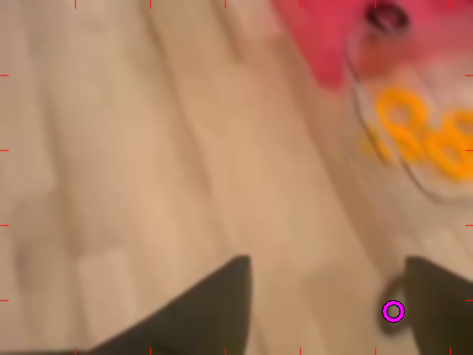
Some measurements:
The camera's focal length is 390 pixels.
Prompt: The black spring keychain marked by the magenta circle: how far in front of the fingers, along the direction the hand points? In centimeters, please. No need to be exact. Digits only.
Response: 19

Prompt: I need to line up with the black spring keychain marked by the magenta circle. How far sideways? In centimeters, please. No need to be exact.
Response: 8 to the right

